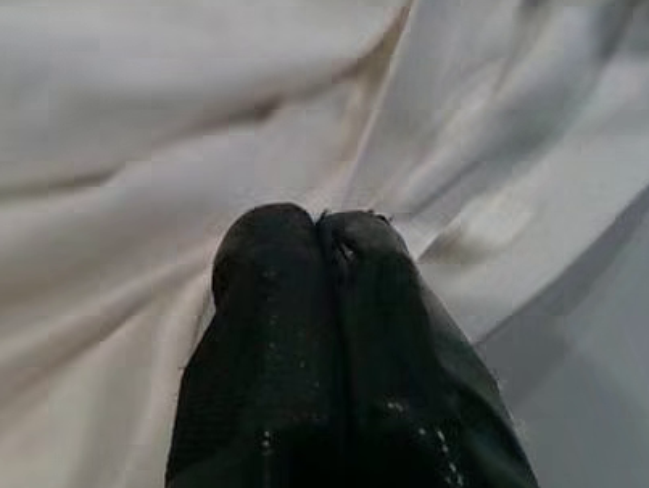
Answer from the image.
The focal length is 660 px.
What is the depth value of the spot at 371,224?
The camera is 0.09 meters from the spot at 371,224.
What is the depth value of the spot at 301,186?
The camera is 0.13 meters from the spot at 301,186.
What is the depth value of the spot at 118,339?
The camera is 0.11 meters from the spot at 118,339.
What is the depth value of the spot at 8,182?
The camera is 0.12 meters from the spot at 8,182.
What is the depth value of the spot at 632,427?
The camera is 0.12 meters from the spot at 632,427.
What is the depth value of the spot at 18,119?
The camera is 0.13 meters from the spot at 18,119.
